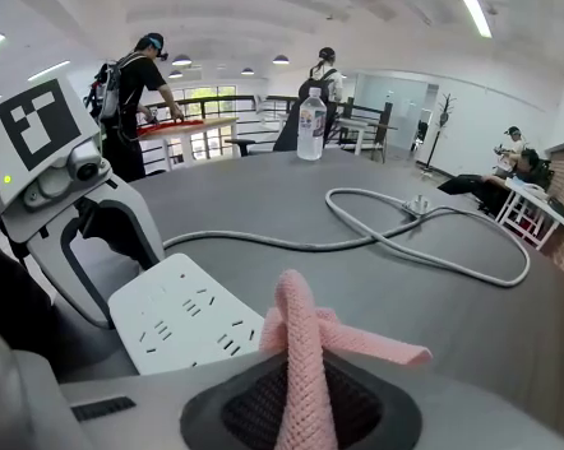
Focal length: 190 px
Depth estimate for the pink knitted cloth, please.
Roughly 6.4 cm.
